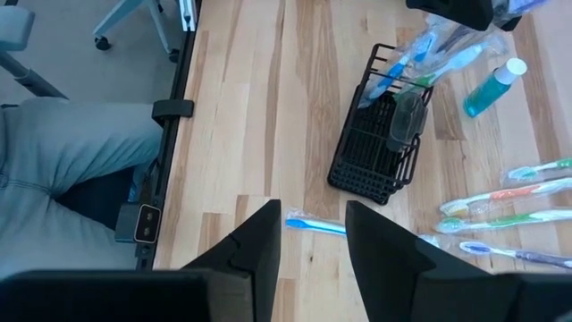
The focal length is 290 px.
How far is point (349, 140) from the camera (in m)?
0.392
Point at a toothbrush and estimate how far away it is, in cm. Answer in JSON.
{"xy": [456, 208], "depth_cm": 35.6}
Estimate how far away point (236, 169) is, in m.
0.398
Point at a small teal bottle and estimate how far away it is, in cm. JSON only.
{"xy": [492, 89], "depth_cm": 35.3}
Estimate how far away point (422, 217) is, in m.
0.365
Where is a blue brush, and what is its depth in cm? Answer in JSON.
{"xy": [320, 226], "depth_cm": 36.6}
